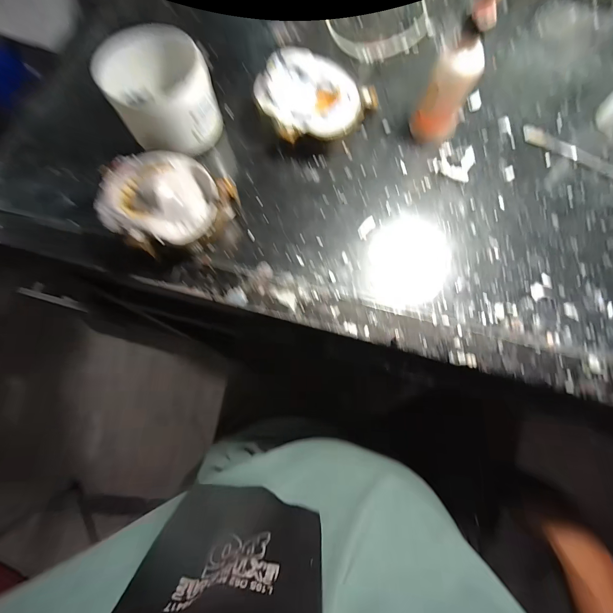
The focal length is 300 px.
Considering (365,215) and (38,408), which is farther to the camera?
(38,408)

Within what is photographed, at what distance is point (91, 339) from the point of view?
0.984 m

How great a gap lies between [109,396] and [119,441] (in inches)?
5.86

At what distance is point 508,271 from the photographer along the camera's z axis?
0.848 ft

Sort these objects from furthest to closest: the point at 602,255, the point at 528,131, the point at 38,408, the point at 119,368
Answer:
the point at 38,408 > the point at 119,368 > the point at 528,131 > the point at 602,255

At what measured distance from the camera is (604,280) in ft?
0.827

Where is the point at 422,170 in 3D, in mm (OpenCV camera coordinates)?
(115, -135, 293)

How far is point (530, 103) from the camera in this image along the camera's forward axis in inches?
12.49

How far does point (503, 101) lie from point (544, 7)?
0.571 ft

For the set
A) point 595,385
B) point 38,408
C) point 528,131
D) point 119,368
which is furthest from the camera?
point 38,408

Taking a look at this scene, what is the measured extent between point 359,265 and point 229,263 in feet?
0.388

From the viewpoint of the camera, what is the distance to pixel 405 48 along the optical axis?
347 mm

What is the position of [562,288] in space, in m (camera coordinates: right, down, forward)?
(0.217, -0.015, 0.251)

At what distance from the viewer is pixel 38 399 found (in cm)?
121.1

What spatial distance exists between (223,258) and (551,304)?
0.938ft

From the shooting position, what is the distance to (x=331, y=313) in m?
0.253

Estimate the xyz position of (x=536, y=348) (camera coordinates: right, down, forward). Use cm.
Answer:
(18.6, 3.4, 23.9)

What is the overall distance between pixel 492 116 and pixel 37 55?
61.2 cm

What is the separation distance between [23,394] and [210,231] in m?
1.459

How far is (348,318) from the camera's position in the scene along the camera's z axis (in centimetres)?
25.1

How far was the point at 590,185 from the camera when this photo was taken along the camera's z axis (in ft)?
0.928

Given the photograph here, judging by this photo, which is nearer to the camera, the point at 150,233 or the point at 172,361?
the point at 150,233
